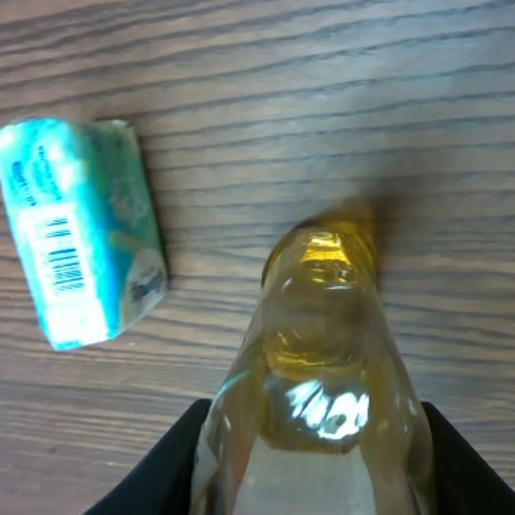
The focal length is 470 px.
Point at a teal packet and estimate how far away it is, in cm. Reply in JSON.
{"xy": [77, 200], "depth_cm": 14.8}
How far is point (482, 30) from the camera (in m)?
0.162
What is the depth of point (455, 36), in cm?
16.3
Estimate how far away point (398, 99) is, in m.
0.172
